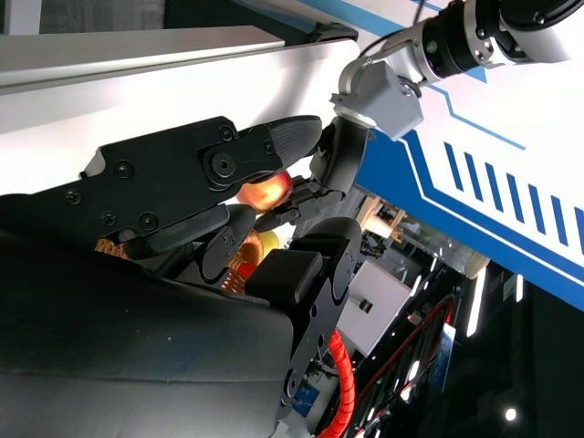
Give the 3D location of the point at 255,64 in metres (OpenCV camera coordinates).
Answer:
(-0.037, -0.147, 0.336)

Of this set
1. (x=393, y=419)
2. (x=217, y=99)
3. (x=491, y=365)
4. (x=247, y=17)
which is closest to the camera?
(x=217, y=99)

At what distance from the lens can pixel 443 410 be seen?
3.642 meters

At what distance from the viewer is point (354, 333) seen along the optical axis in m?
1.791

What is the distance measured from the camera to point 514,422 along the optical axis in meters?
2.890

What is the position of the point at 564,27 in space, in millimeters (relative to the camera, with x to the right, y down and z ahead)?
(211, -152, 278)

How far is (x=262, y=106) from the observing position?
15.59 inches

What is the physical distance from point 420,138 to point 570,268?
23.21 inches

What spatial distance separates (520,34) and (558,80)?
0.721 meters

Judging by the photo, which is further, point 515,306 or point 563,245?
point 515,306

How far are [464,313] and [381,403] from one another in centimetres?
153.6

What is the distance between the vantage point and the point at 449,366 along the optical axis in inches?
157.79

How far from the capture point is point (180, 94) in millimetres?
271

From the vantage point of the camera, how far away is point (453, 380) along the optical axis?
12.456ft

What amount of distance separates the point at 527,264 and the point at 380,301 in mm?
748

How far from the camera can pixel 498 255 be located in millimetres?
1141

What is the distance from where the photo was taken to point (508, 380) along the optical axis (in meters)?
3.209

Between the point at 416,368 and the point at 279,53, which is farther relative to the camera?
the point at 416,368

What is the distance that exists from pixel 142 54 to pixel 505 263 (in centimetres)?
121.6

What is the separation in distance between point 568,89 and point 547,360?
301.9 centimetres

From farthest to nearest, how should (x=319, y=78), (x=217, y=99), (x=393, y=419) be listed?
(x=393, y=419)
(x=319, y=78)
(x=217, y=99)

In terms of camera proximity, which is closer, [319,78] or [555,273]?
[319,78]

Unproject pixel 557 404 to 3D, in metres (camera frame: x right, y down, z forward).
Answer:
(1.988, 1.387, 2.694)
